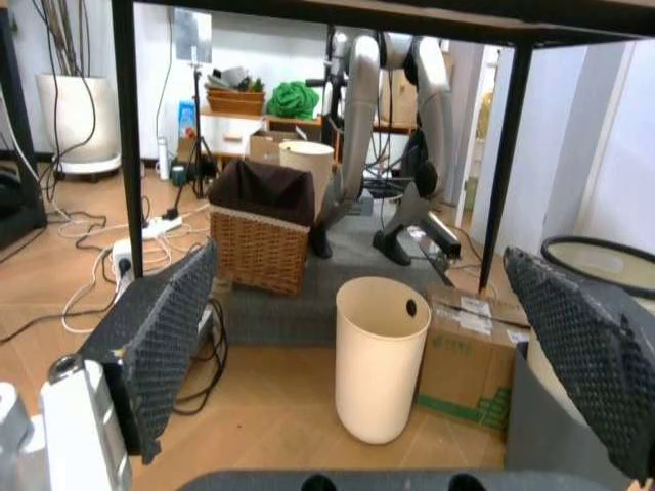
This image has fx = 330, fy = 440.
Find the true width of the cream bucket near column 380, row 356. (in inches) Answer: ~7.8 in
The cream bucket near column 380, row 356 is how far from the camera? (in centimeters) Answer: ~70.4 cm
